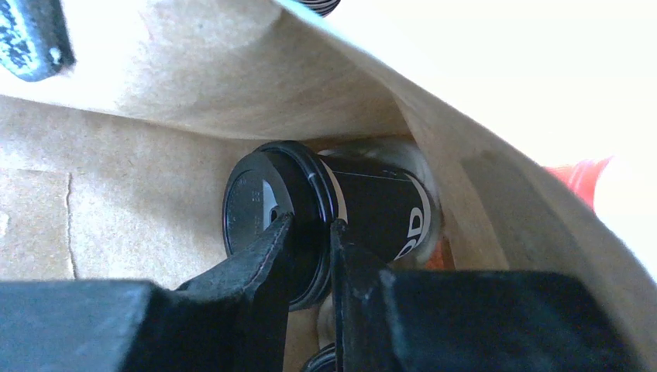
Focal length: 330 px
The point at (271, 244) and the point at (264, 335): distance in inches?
About 1.2 inches.

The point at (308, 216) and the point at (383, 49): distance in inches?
About 11.1 inches.

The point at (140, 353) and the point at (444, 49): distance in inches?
About 17.2 inches.

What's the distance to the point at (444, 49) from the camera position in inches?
About 15.7 inches.

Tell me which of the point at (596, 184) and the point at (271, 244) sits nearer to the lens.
The point at (271, 244).

